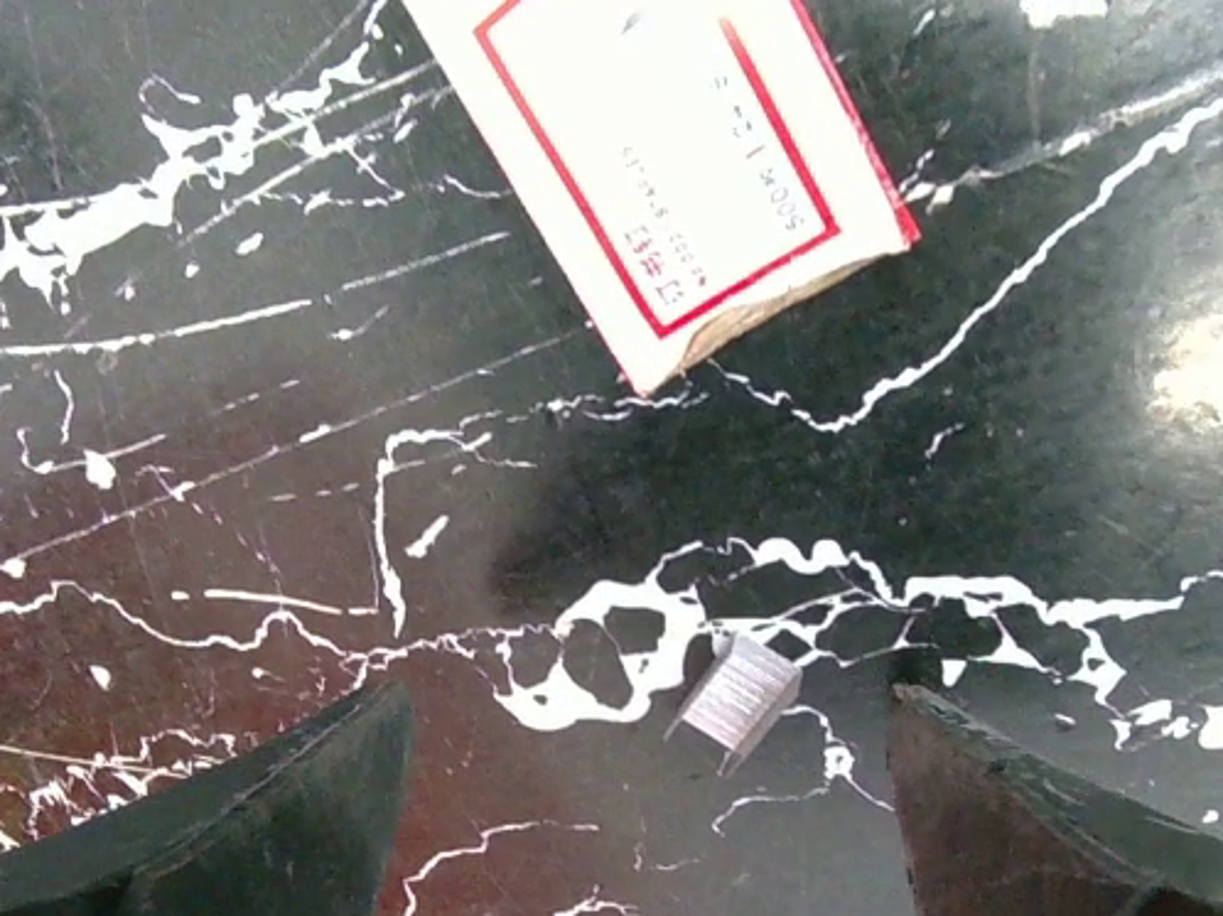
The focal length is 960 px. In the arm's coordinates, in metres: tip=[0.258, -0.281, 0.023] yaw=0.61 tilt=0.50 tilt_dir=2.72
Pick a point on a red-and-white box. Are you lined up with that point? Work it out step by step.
Red-and-white box: at (679, 136)
Spot straight below the gripper: (665, 673)
Error right in the picture ≈ 0.004 m
Error up in the picture ≈ 0.081 m
Picture right, in the arm's axes = (cos(yaw), sin(yaw)) = (cos(0.61), sin(0.61)) = (0.820, 0.573)
Picture up, in the arm's axes = (-sin(yaw), cos(yaw)) = (-0.573, 0.820)
Move = error right * picture right + error up * picture up = 0.004 * (0.820, 0.573) + 0.081 * (-0.573, 0.820) = (-0.043, 0.069) m
Target = tip + move = (0.258, -0.281) + (-0.043, 0.069) = (0.215, -0.212) m
Length of the move = sqrt((-0.043)^2 + 0.069^2) = 0.081 m
Lined up (within 0.02 m)? 0.081 >= 0.02, so no
